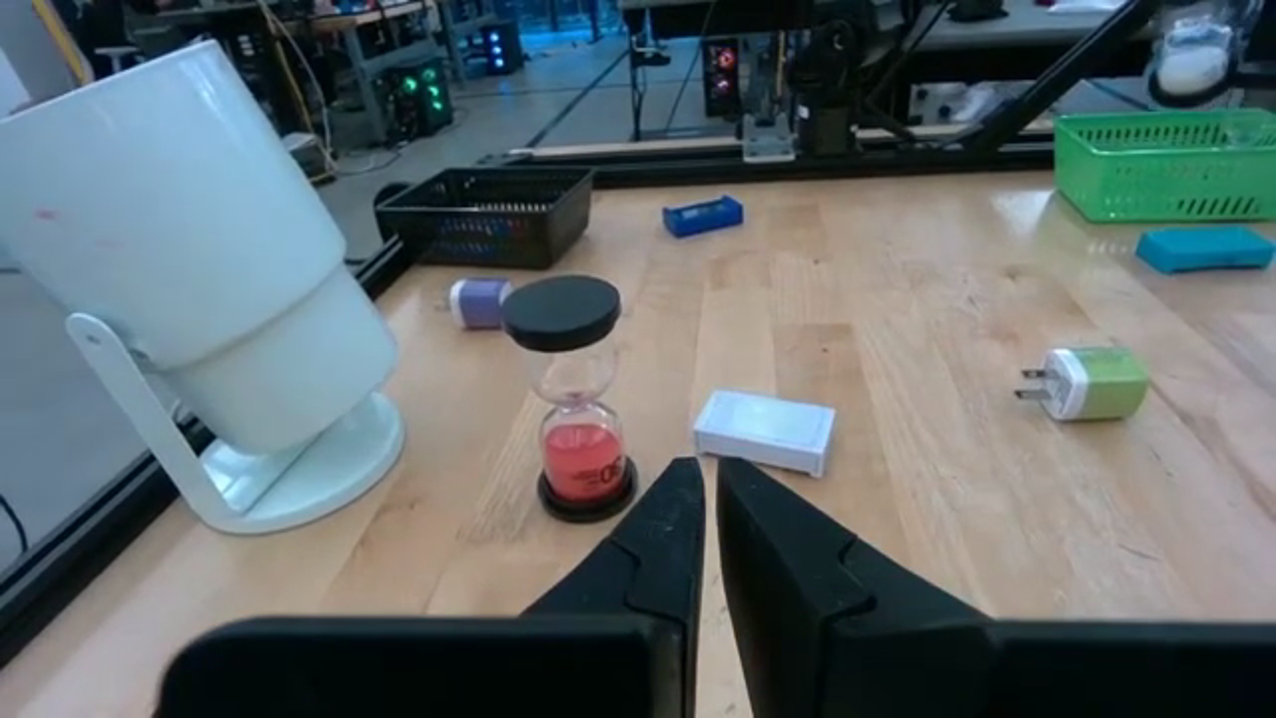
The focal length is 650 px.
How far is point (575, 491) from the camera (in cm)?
28.0
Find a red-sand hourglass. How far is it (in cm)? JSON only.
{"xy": [561, 312], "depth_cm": 24.1}
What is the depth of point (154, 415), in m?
0.251
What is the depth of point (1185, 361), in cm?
33.6
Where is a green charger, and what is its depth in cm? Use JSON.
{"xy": [1091, 379], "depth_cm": 28.9}
